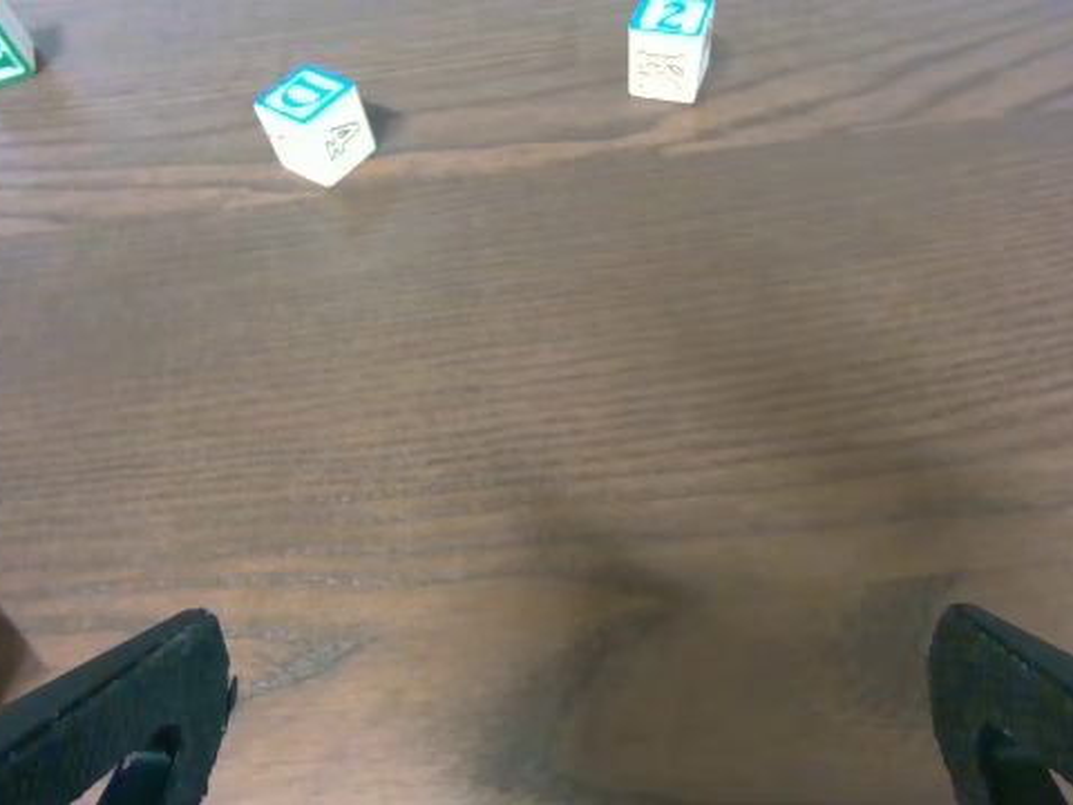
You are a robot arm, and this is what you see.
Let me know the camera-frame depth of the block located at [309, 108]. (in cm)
27.5 cm
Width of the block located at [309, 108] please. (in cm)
3.9 cm
